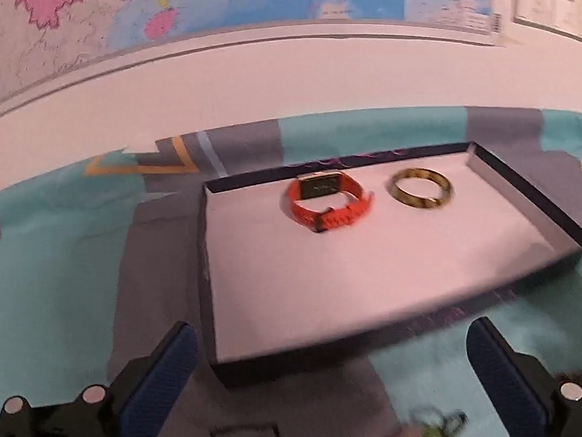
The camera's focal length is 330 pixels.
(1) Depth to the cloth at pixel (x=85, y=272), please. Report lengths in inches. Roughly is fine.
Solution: about 9 in
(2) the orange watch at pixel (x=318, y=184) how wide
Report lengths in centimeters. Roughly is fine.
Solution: about 7 cm
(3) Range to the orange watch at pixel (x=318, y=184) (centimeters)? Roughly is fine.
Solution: about 31 cm
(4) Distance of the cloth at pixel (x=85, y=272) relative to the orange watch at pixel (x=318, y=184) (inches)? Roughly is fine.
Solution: about 9 in
